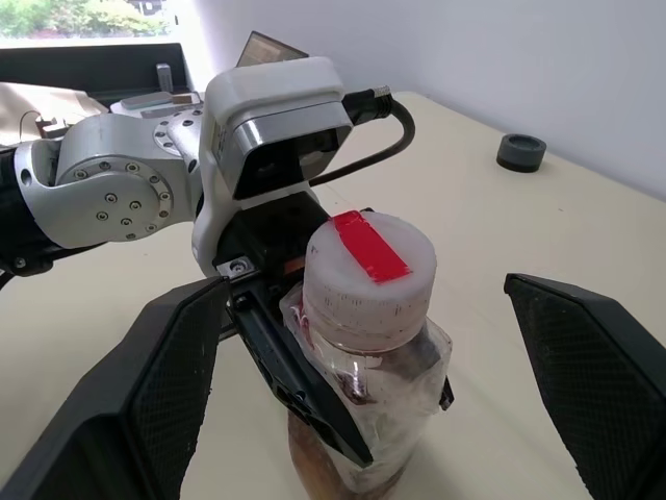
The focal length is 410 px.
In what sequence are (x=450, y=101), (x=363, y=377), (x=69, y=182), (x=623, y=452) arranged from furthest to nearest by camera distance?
(x=450, y=101), (x=69, y=182), (x=363, y=377), (x=623, y=452)

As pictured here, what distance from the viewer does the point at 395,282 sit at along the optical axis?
11.5cm

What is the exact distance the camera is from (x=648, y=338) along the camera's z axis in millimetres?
68

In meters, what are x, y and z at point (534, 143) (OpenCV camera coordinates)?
(0.306, -0.161, 0.610)

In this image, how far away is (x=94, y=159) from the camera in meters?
0.190

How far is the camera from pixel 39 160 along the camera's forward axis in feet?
0.655

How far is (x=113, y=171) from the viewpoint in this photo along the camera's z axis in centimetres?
19.5

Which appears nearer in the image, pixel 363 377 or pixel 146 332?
pixel 146 332

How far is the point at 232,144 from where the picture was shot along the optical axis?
13.0cm

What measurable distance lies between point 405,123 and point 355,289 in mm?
97

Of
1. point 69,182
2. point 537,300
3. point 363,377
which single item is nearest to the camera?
point 537,300

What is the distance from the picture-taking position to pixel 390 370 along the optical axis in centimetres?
12.8

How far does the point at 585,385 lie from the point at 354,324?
2.34 inches

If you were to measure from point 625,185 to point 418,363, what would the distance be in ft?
2.026

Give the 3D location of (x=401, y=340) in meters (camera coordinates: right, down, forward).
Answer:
(0.022, 0.027, 0.125)

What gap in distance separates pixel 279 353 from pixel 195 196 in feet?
0.358

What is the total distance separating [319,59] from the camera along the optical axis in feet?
0.452

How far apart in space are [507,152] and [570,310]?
58.7 cm

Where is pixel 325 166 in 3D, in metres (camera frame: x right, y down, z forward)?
(-0.001, -0.034, 0.165)

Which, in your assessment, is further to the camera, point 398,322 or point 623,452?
point 398,322

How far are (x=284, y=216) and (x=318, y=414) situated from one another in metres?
0.081

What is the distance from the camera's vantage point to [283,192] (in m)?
0.177

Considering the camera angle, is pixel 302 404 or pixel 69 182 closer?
pixel 302 404
